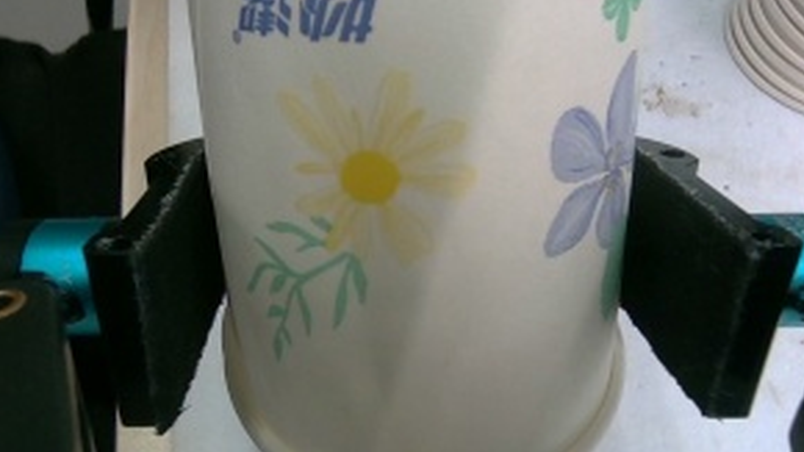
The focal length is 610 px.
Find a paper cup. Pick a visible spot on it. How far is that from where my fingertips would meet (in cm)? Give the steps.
Where the fingertips would meet: at (413, 245), depth ≈ 11.2 cm
Paper cup: at (417, 9), depth ≈ 6.7 cm
Ahead = object depth - fingertip depth = 6.7 - 11.2 = -4.5 cm
Right of the fingertips ≈ -0.3 cm
Down from the fingertips ≈ -2.9 cm
Distance = sqrt(ahead^2 + right^2 + down^2) = sqrt((-4.5)^2 + (-0.3)^2 + (-2.9)^2) = 5.4 cm
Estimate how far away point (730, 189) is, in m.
0.201
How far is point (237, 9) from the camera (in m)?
0.073
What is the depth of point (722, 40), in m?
0.237
